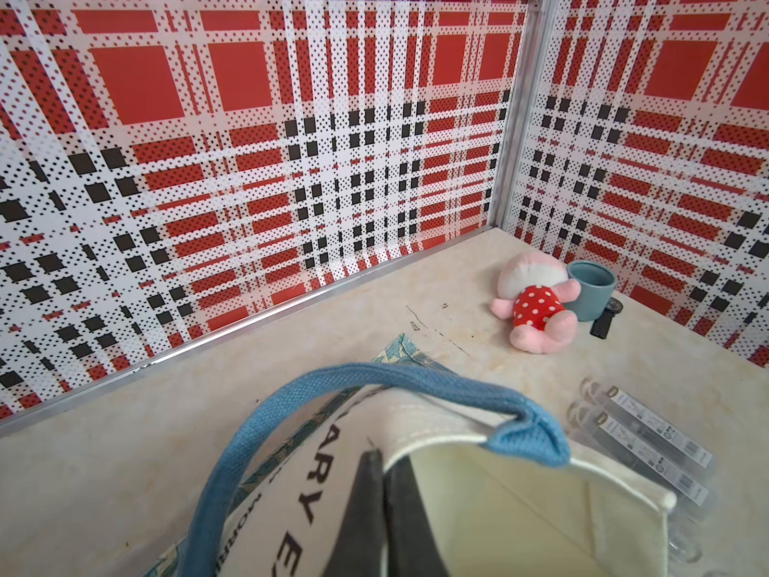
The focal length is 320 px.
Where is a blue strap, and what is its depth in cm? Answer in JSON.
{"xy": [548, 447], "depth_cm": 10.2}
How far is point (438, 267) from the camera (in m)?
0.70
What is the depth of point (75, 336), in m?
0.47
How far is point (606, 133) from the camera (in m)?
0.60
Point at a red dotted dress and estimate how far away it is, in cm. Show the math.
Position in the image: (539, 303)
Edges: (517, 326), (552, 292)
Size in the image = sqrt((552 - 517)^2 + (326 - 292)^2) = 49 px
Physical size: about 7.4 cm
Distance from the camera = focal length * physical size / size in the image = 320 * 7.4 / 49 = 48.3 cm
